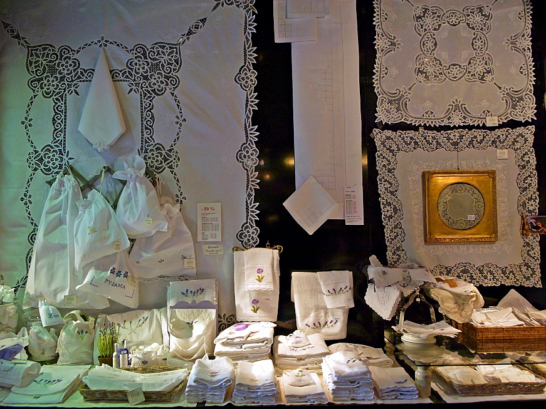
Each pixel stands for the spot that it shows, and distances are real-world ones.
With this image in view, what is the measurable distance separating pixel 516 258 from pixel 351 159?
4.57 feet

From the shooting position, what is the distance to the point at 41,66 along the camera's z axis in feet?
10.3

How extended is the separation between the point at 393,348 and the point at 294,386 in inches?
32.1

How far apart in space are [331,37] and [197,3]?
1025 mm

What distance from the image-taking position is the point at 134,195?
9.55ft

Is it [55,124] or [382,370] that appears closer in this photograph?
[382,370]

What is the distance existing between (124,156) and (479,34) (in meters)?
2.76

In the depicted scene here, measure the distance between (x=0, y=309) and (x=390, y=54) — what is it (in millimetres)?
3300

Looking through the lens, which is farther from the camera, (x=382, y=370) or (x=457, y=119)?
(x=457, y=119)

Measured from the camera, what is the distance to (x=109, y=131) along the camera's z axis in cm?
301

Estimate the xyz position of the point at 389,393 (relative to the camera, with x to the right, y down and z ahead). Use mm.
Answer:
(654, 1062, 2445)

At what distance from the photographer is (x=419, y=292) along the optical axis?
2.94m

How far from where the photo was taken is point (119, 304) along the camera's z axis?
3.06 m

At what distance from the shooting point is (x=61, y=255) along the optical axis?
116 inches

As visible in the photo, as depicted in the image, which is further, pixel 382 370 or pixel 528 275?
pixel 528 275

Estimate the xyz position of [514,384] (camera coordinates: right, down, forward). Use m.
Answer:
(1.36, 1.02, 2.47)

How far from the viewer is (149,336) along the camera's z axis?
116 inches

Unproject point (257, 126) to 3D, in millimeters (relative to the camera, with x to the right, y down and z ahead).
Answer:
(-112, -574, 3154)

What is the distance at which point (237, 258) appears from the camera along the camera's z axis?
3044mm

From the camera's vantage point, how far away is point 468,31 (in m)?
3.24

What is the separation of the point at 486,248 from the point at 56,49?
3478 millimetres
